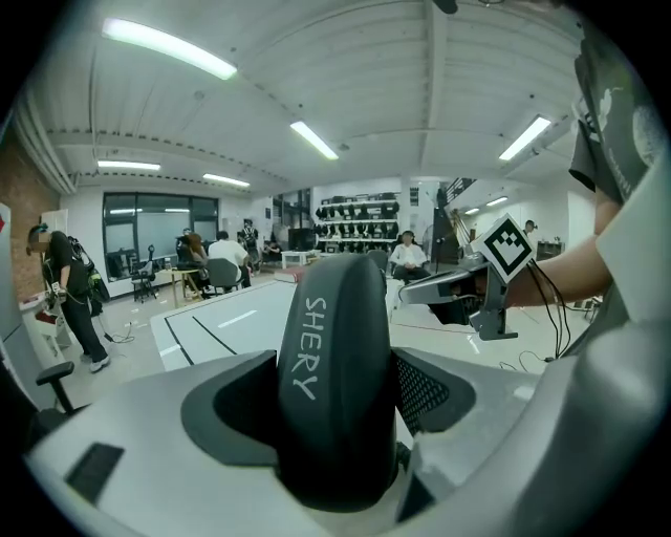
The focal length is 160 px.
As for point x=365, y=185 and point x=251, y=160, the farther away is point x=365, y=185.
Looking through the camera, point x=369, y=248 is about 3.44 m away.
In this photo, of point x=450, y=151 and point x=221, y=304, the one closer to the camera is point x=221, y=304.
Measured from the camera, point x=404, y=131 is 1.88 m away.
